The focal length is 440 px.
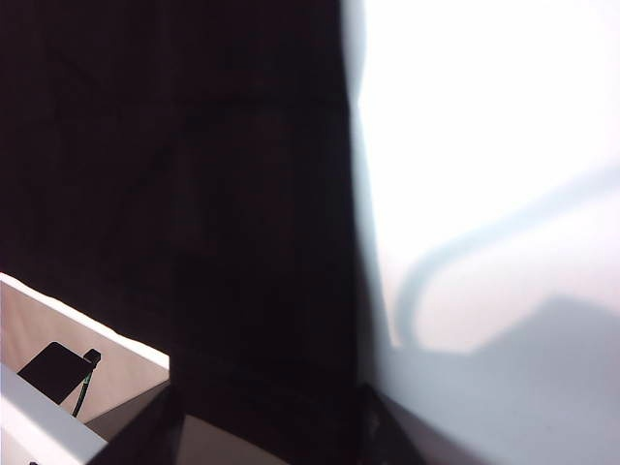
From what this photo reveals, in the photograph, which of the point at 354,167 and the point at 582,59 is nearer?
the point at 582,59

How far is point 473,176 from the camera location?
0.249 feet

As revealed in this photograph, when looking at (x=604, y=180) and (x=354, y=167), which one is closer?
(x=604, y=180)

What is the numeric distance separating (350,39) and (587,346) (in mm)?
68

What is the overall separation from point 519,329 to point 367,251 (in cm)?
3.3

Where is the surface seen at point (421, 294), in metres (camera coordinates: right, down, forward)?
(0.022, 0.013, 0.091)

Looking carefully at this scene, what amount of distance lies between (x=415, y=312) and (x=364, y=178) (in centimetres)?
3.0

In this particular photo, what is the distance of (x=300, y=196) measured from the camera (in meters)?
0.098

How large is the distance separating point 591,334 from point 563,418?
20 millimetres

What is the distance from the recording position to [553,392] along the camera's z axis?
8.2 centimetres

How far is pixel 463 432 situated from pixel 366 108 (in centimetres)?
7.2

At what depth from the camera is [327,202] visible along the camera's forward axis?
96 mm

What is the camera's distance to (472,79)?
71 mm

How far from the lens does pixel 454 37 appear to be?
7.0cm

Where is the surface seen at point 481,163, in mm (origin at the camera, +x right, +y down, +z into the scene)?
(28, -11, 74)

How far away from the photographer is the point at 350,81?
84 millimetres

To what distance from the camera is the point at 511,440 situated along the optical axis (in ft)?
0.298

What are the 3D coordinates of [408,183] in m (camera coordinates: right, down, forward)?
(0.018, -0.009, 0.084)

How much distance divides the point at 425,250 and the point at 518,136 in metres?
0.027

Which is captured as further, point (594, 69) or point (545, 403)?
point (545, 403)

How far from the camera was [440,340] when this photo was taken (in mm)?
92
